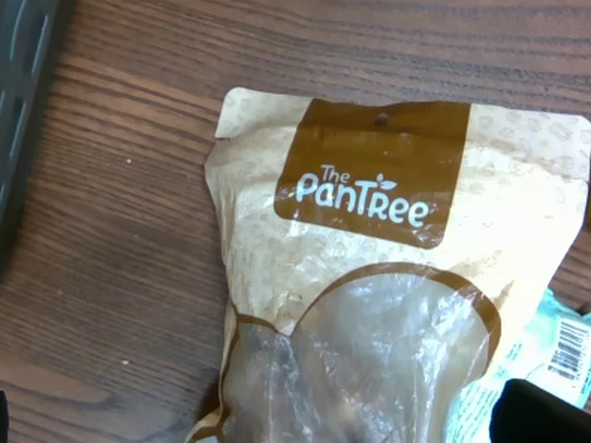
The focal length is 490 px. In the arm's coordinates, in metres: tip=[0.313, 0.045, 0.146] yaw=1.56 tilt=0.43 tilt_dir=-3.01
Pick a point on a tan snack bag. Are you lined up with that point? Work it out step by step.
Tan snack bag: pixel (401, 205)
Going straight down, the gripper lands at: (247, 306)
Gap right in the image ≈ 0.062 m
Gap up in the image ≈ 0.043 m
Image right, in the arm's axes = (cos(yaw), sin(yaw)) = (cos(1.56), sin(1.56)) = (0.011, 1.000)
Image up, in the arm's axes = (-sin(yaw), cos(yaw)) = (-1.000, 0.011)
Move = gap right × image right + gap up × image up = 0.062 × (0.011, 1.000) + 0.043 × (-1.000, 0.011) = (-0.042, 0.062) m
Target = tip + move = (0.313, 0.045) + (-0.042, 0.062) = (0.271, 0.107) m
Length of the move = √((-0.042)² + 0.062²) = 0.075 m
Lined up (within 0.02 m)? 0.075 ≥ 0.02, so no
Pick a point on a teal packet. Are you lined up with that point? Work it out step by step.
Teal packet: pixel (557, 358)
Going straight down, the gripper lands at: (247, 306)
Gap right in the image ≈ 0.138 m
Gap up in the image ≈ -0.025 m
Image right, in the arm's axes = (cos(yaw), sin(yaw)) = (cos(1.56), sin(1.56)) = (0.011, 1.000)
Image up, in the arm's axes = (-sin(yaw), cos(yaw)) = (-1.000, 0.011)
Move = gap right × image right + gap up × image up = 0.138 × (0.011, 1.000) + (-0.025) × (-1.000, 0.011) = (0.027, 0.138) m
Target = tip + move = (0.313, 0.045) + (0.027, 0.138) = (0.340, 0.183) m
Length of the move = √(0.027² + 0.138²) = 0.141 m
Lined up (within 0.02 m)? 0.141 ≥ 0.02, so no
